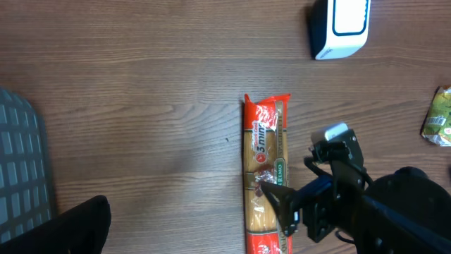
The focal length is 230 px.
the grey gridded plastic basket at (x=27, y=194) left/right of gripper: left
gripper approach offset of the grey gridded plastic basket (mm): 147
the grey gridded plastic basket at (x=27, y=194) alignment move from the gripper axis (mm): left: 250, down: 128
